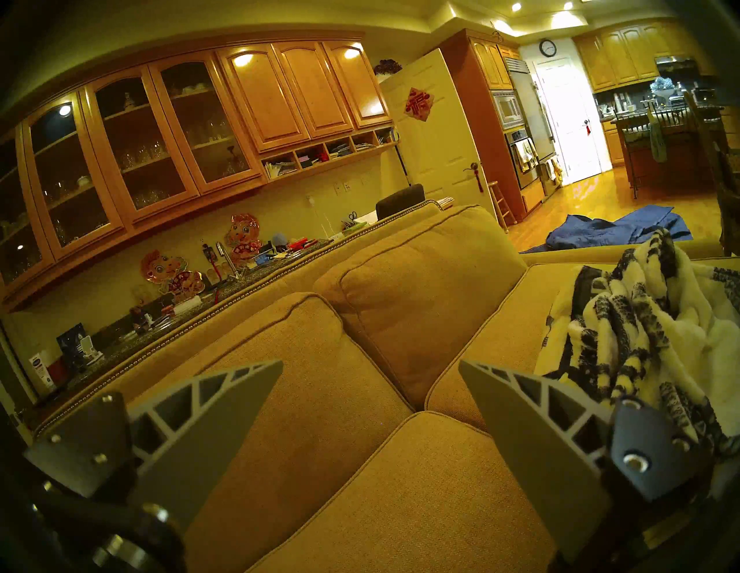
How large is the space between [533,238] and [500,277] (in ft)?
7.955

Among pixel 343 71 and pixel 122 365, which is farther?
pixel 343 71

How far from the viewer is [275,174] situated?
182.7 cm

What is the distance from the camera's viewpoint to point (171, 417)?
6.5 centimetres

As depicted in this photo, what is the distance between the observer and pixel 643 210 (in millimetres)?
2100

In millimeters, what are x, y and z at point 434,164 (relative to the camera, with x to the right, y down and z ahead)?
(646, -1220, 2720)

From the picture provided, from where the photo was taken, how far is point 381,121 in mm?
2352

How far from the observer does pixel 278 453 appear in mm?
382

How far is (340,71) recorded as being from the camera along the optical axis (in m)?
2.082

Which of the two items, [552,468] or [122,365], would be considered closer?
[552,468]

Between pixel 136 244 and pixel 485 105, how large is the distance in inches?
141.92

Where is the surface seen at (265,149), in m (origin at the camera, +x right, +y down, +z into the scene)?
(-0.680, -0.908, 1.757)

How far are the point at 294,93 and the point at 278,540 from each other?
7.743 feet

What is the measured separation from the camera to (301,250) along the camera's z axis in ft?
5.334

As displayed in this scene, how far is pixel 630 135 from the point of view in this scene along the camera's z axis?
2369 mm

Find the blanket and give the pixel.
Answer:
[640, 339]

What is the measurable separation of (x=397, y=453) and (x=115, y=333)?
5.913 ft

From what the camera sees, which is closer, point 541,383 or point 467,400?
point 541,383
